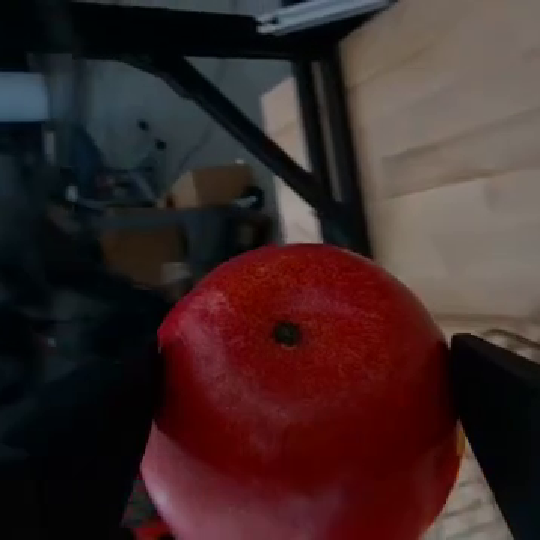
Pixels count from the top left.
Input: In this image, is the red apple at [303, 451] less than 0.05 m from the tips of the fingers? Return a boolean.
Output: True
